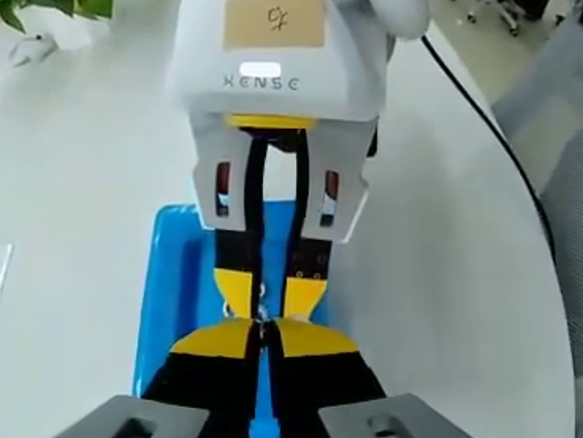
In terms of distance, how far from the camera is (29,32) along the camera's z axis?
0.41m

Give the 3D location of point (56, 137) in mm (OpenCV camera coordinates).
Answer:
(-312, -99, 355)

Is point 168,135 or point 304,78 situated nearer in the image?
point 304,78

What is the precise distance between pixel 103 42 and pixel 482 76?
168.5 centimetres

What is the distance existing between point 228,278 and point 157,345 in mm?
93

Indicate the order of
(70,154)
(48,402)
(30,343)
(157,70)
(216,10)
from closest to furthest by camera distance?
(216,10) < (48,402) < (30,343) < (70,154) < (157,70)

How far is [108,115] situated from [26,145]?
0.463 ft

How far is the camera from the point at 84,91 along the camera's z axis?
0.40 m

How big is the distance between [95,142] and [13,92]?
0.980 ft

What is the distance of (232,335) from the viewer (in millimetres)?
106

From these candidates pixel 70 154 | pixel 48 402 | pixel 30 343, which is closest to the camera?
pixel 48 402

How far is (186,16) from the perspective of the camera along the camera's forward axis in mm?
77

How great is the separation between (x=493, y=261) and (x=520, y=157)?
0.17m

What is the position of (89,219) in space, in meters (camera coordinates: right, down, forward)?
(-0.204, 0.007, 0.298)

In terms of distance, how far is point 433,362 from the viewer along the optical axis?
231mm

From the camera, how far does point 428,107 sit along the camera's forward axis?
0.35 m

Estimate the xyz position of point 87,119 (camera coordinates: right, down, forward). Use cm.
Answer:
(-26.7, -12.3, 36.7)

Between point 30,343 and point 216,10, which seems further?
point 30,343

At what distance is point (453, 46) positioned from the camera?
1535 millimetres

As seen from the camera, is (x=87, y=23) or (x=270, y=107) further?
(x=87, y=23)

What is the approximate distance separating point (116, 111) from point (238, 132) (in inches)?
12.30

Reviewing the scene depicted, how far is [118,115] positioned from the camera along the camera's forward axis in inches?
14.43

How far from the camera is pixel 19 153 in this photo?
34.6 centimetres
